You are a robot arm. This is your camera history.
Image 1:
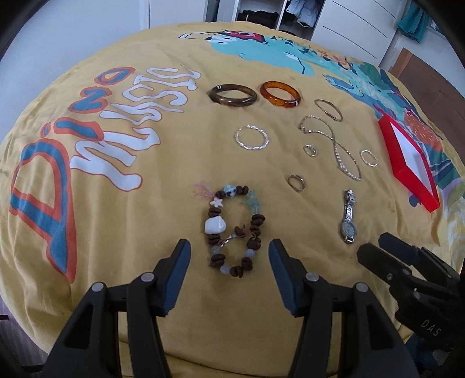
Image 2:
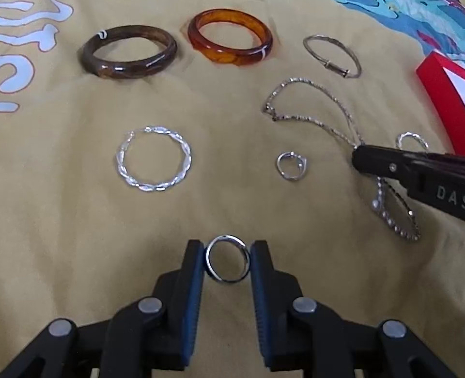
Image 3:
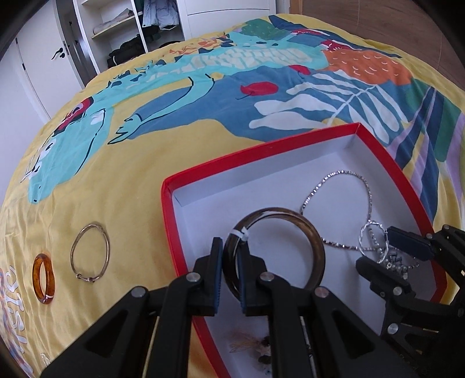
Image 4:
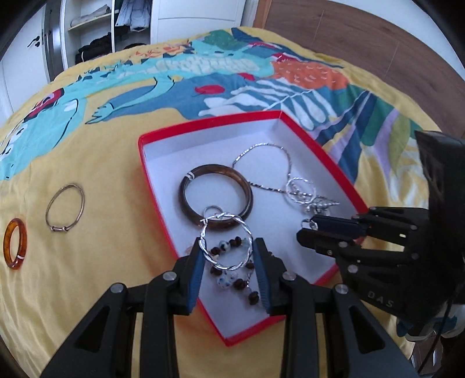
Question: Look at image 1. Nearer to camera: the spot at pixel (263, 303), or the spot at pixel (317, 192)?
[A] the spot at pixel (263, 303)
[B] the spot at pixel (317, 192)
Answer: [A]

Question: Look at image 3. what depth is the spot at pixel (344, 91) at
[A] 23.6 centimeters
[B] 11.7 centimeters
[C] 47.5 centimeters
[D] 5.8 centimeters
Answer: [A]

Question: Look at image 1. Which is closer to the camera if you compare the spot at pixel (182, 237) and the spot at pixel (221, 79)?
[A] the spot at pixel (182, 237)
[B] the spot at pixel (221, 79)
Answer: [A]

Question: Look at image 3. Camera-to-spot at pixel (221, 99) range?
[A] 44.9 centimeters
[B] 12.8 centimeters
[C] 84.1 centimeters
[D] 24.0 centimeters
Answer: [D]

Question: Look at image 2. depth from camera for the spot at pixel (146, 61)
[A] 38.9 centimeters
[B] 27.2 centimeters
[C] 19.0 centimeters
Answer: [C]

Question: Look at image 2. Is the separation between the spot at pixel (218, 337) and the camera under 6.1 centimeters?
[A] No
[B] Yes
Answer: [A]

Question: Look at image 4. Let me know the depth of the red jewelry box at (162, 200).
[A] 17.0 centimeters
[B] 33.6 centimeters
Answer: [A]

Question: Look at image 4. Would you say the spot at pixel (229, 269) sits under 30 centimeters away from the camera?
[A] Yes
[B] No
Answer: [A]

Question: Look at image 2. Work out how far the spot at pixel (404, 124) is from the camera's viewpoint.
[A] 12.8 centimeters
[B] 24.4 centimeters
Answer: [B]

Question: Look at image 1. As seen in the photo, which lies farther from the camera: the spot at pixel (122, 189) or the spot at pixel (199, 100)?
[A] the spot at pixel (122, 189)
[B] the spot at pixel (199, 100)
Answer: [B]

